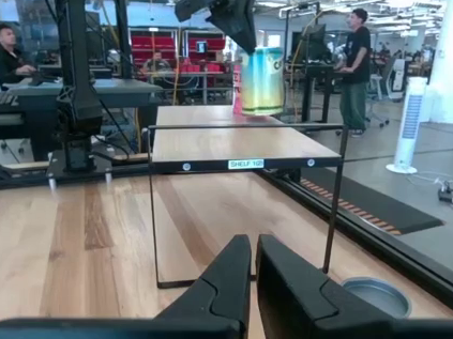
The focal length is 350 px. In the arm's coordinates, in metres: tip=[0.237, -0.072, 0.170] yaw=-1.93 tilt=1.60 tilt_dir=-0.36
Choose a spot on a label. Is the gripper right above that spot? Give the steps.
Label: at (236, 164)
Spot straight below the gripper: below the image
Error right in the image: about 0.003 m
Error up in the image: about 0.243 m
Image right, in the arm's axes = (cos(yaw), sin(yaw)) = (cos(-1.93), sin(-1.93)) = (-0.352, -0.936)
Image up, in the arm's axes = (-sin(yaw), cos(yaw)) = (0.936, -0.352)
Move = error right * image right + error up * image up = 0.003 * (-0.352, -0.936) + 0.243 * (0.936, -0.352) = (0.226, -0.088) m
Target = tip + move = (0.237, -0.072) + (0.226, -0.088) = (0.463, -0.160) m
Length of the move = sqrt(0.226^2 + (-0.088)^2) = 0.243 m
Lined up (within 0.02 m)? 0.243 >= 0.02, so no
